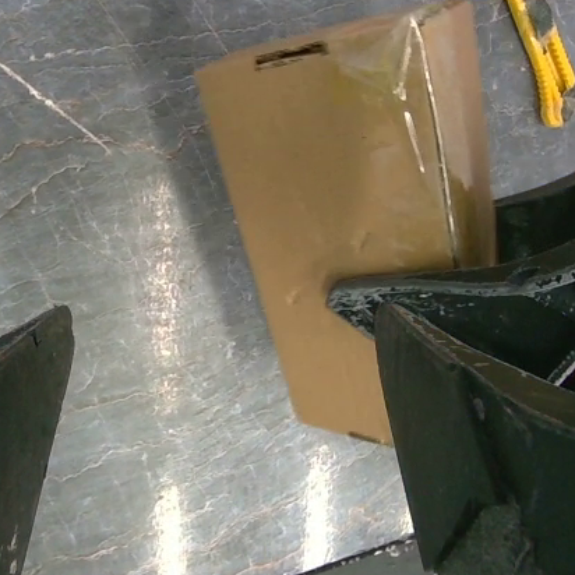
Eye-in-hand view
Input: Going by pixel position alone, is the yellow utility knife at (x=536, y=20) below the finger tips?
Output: no
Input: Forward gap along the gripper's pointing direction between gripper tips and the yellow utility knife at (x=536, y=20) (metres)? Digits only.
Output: 0.236
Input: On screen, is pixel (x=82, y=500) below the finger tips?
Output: yes
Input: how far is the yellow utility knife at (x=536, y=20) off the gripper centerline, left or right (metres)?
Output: 0.189 right
